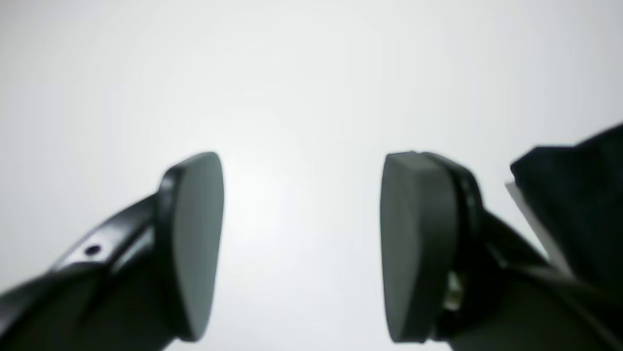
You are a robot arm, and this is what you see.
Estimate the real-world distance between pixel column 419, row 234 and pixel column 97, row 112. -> Roughly 41.0 centimetres in a straight line.
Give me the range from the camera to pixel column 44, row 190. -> That's 37.0 centimetres.
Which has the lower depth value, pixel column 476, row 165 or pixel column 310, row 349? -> The closer one is pixel column 310, row 349.
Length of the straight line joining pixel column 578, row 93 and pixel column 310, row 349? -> Just about 25.7 centimetres.
